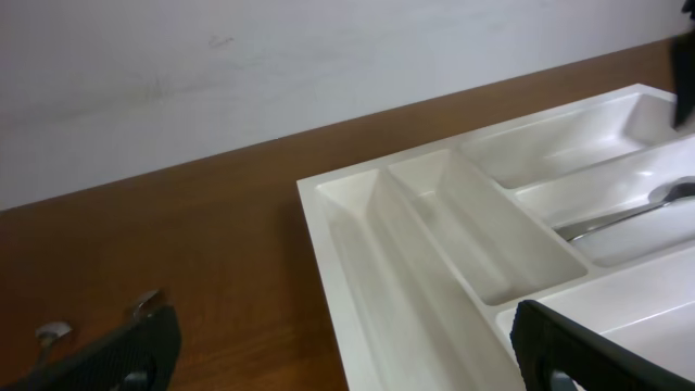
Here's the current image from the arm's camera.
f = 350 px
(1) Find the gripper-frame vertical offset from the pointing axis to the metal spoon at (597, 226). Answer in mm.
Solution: down by 90 mm
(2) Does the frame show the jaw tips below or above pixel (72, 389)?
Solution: above
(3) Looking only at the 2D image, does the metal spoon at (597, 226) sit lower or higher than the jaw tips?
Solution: higher
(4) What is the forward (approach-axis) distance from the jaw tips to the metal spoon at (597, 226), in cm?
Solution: 20 cm
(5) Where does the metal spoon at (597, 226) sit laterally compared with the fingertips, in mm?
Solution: right by 224 mm
